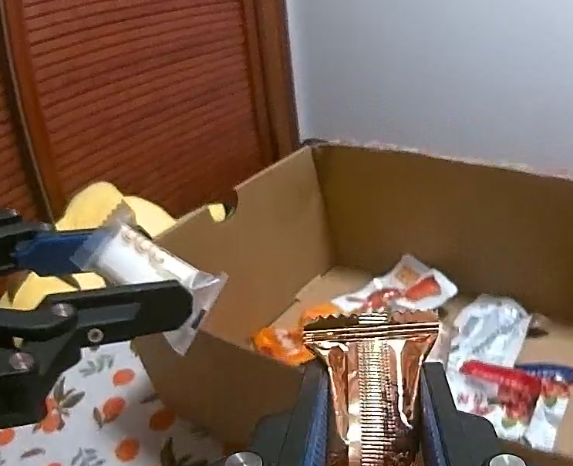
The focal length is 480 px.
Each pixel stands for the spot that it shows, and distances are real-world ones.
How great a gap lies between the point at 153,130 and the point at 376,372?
1022 mm

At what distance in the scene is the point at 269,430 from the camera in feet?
0.292

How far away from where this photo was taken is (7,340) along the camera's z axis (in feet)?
0.403

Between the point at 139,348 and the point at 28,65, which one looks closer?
the point at 139,348

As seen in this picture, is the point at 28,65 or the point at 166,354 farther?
the point at 28,65

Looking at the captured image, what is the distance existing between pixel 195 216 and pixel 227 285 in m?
0.062

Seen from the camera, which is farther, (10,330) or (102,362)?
(102,362)

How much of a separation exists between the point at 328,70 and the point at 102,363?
2.103 metres

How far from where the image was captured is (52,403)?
0.353 meters

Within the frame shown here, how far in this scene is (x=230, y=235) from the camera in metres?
0.360

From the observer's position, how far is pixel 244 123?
130.5 cm

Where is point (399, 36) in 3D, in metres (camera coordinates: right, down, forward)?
(0.481, -0.889, 1.966)

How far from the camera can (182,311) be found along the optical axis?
172mm

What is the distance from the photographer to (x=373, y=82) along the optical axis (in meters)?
2.148

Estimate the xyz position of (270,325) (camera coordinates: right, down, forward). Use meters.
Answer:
(-0.015, 0.078, 0.401)

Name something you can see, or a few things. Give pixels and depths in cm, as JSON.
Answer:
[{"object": "copper foil packet", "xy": [373, 420], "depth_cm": 10.2}]

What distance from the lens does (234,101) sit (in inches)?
49.15

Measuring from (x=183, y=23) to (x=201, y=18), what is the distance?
0.207ft
